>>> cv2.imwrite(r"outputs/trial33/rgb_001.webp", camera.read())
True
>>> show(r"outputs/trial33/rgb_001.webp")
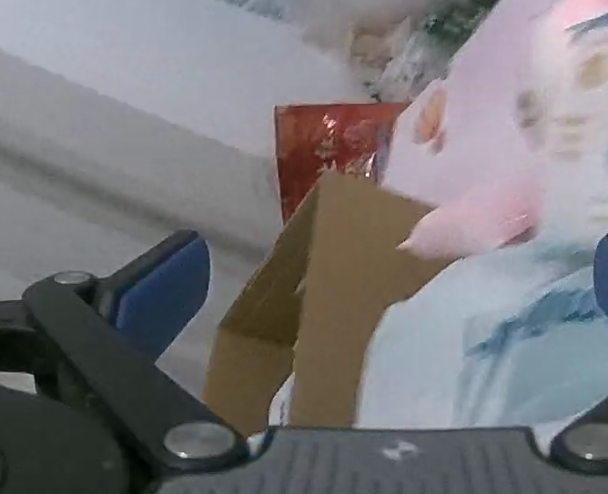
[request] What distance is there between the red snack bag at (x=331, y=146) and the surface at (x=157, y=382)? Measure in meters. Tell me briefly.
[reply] About 1.70 meters apart.
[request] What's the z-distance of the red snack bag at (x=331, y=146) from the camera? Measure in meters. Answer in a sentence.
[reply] The camera is 1.76 meters from the red snack bag at (x=331, y=146).
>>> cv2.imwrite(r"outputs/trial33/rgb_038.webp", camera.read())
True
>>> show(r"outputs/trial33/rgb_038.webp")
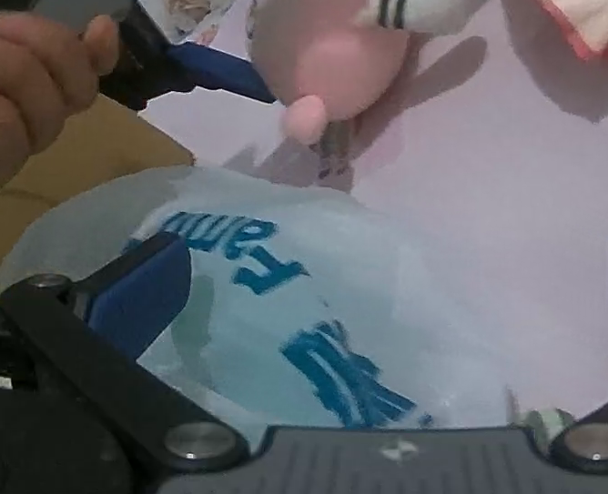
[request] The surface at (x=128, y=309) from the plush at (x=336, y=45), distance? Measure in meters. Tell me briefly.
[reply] Somewhere around 0.19 meters.
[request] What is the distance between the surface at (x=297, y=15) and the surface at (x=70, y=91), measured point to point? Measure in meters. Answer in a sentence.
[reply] I'd say 0.11 meters.
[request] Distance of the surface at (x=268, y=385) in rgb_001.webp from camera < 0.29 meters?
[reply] No.
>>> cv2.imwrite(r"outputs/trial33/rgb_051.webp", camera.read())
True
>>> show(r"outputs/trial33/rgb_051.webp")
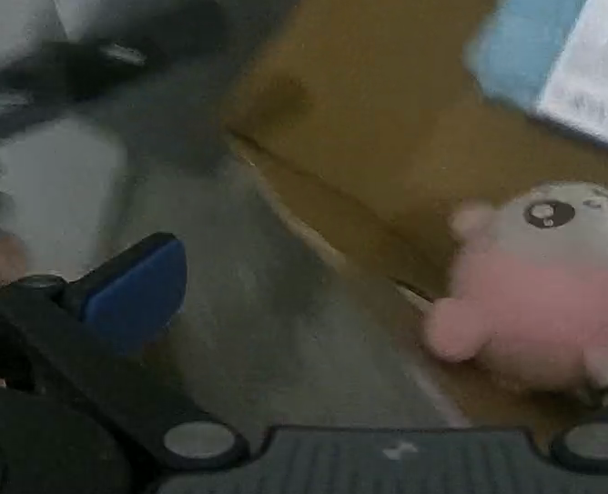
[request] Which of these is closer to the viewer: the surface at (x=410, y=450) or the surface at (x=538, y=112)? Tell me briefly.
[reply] The surface at (x=410, y=450), by the look of it.
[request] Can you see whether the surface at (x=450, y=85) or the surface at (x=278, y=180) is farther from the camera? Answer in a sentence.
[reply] It's the surface at (x=450, y=85).
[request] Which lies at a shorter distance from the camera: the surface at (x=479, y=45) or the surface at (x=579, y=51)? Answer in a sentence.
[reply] The surface at (x=579, y=51) is the nearer one.
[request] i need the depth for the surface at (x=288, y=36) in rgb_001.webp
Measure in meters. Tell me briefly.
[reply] Roughly 2.13 meters from the viewpoint.
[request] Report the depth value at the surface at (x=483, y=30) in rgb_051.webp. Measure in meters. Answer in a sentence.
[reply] That's 0.36 meters.
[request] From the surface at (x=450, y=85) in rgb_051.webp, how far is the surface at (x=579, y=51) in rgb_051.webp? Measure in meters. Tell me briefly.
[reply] Looks like 0.09 meters.
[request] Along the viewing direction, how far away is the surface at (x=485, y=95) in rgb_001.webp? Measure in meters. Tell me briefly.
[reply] Close to 0.56 meters.
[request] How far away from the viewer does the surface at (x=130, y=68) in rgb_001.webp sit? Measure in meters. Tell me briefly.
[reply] About 1.82 meters.
